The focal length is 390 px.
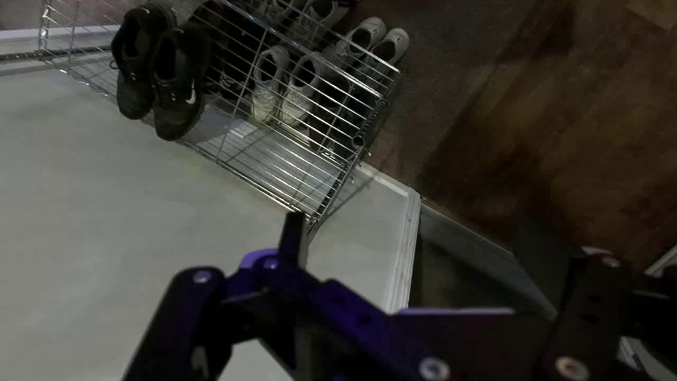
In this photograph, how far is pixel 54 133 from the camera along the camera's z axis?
0.934 m

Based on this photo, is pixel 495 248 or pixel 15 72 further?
pixel 495 248

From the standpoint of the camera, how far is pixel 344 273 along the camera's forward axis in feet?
3.238

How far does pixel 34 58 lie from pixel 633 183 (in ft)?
6.041

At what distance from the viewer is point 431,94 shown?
127.4 centimetres

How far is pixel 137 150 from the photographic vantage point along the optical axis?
1.010 meters

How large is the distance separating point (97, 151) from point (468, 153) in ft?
3.640

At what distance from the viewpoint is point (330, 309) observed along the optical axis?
89 mm

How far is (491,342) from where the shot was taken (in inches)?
3.43

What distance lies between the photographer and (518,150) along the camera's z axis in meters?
1.289

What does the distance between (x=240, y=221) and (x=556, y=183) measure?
103.7 centimetres

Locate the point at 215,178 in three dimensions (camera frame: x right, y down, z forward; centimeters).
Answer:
(-34.1, -3.7, 105.3)

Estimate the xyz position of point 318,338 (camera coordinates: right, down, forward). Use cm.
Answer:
(-0.6, 3.7, 9.7)

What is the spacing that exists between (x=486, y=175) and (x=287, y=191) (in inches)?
27.86

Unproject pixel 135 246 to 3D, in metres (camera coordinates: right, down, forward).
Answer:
(-0.417, 0.110, 0.788)

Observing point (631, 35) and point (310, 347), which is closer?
point (310, 347)

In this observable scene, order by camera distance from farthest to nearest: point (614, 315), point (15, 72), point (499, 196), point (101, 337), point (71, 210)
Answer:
point (499, 196) > point (15, 72) > point (71, 210) > point (101, 337) > point (614, 315)

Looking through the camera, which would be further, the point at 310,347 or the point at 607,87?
the point at 607,87

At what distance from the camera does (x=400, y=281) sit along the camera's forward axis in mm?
1052

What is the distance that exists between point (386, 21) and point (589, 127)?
70.6 centimetres

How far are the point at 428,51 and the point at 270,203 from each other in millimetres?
678

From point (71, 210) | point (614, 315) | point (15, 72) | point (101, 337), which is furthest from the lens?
point (15, 72)

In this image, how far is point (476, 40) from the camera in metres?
1.163
